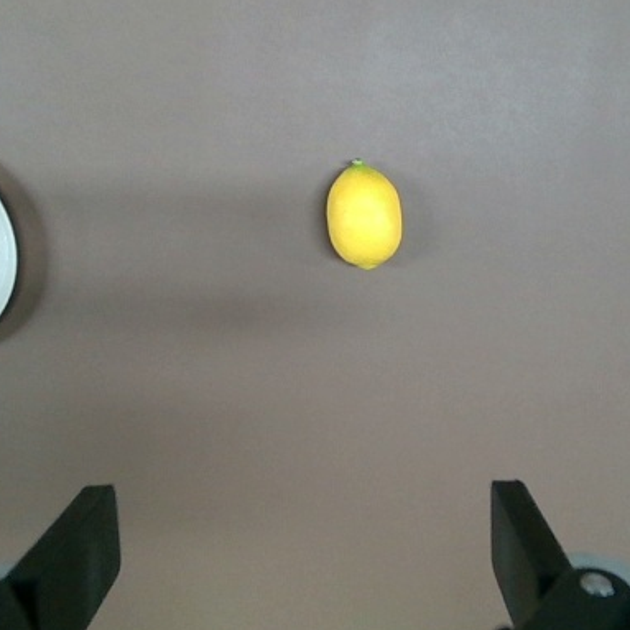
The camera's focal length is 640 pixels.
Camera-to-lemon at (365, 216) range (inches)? 20.4 in
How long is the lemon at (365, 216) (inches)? 3.7 in
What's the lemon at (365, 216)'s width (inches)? 2.5 in
